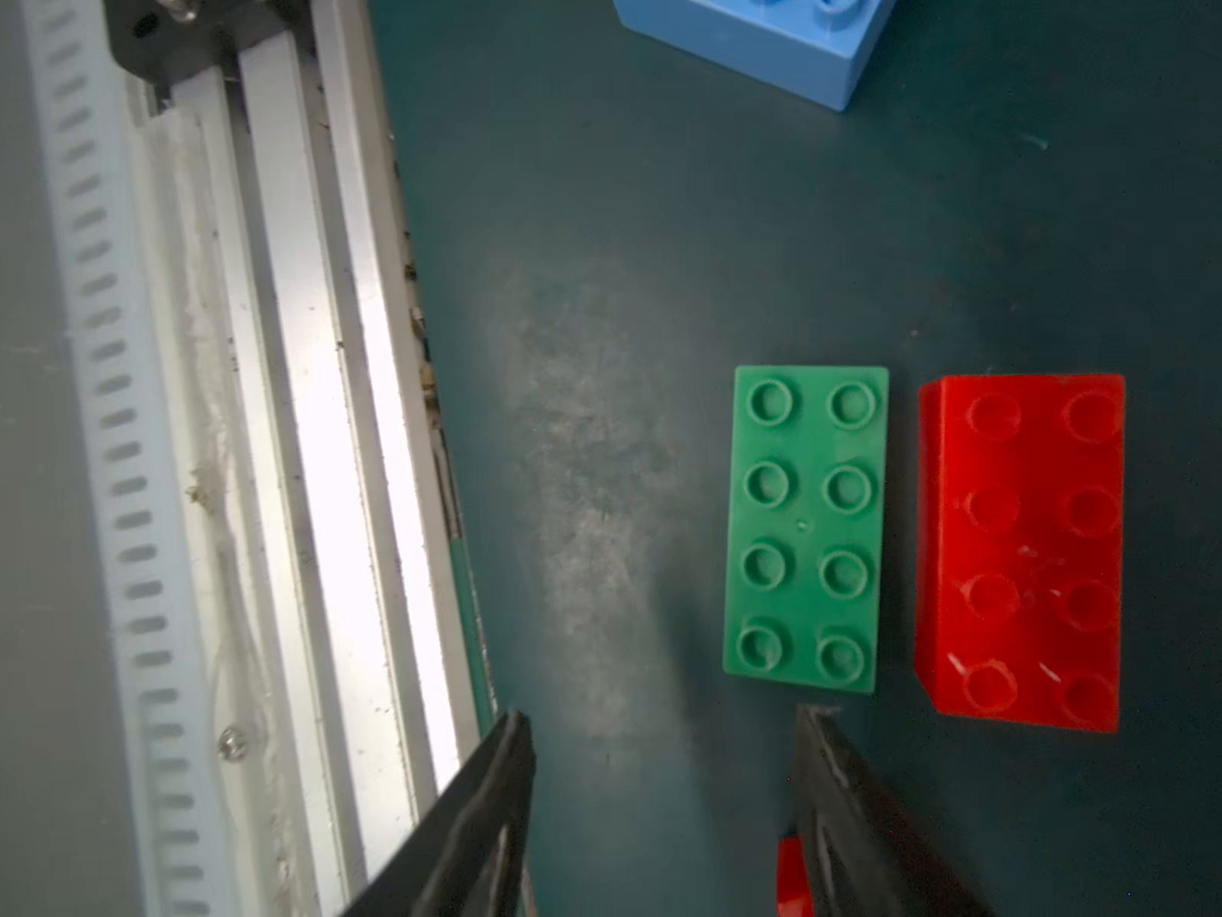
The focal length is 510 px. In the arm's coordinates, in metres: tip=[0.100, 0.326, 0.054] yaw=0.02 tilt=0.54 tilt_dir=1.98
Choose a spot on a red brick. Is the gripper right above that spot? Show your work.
Red brick: at (1022, 549)
Spot straight below the gripper: (695, 665)
Offset right in the picture ~ 0.065 m
Offset up in the picture ~ 0.035 m
Picture right, in the arm's axes = (cos(yaw), sin(yaw)) = (cos(0.02), sin(0.02)) = (1.000, 0.020)
Picture up, in the arm's axes = (-sin(yaw), cos(yaw)) = (-0.020, 1.000)
Move = offset right * picture right + offset up * picture up = 0.065 * (1.000, 0.020) + 0.035 * (-0.020, 1.000) = (0.064, 0.036) m
Goal = tip + move = (0.100, 0.326) + (0.064, 0.036) = (0.164, 0.362) m
Length of the move = sqrt(0.064**2 + 0.036**2) = 0.073 m
Lined up (within 0.02 m)? 0.073 >= 0.02, so no
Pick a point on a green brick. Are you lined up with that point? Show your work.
Green brick: at (806, 526)
Spot straight below the gripper: (695, 665)
Offset right in the picture ~ 0.027 m
Offset up in the picture ~ 0.037 m
Picture right, in the arm's axes = (cos(yaw), sin(yaw)) = (cos(0.02), sin(0.02)) = (1.000, 0.020)
Picture up, in the arm's axes = (-sin(yaw), cos(yaw)) = (-0.020, 1.000)
Move = offset right * picture right + offset up * picture up = 0.027 * (1.000, 0.020) + 0.037 * (-0.020, 1.000) = (0.026, 0.038) m
Goal = tip + move = (0.100, 0.326) + (0.026, 0.038) = (0.126, 0.364) m
Length of the move = sqrt(0.026**2 + 0.038**2) = 0.046 m
Lined up (within 0.02 m)? 0.046 >= 0.02, so no
